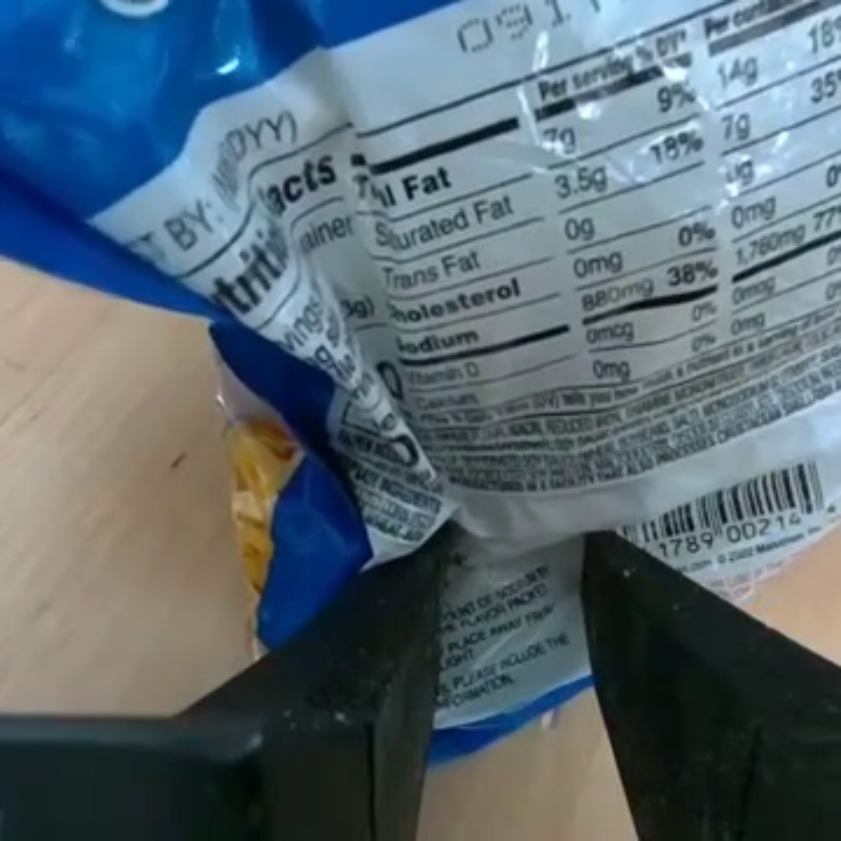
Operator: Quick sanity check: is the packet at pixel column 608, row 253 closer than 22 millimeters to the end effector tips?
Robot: No.
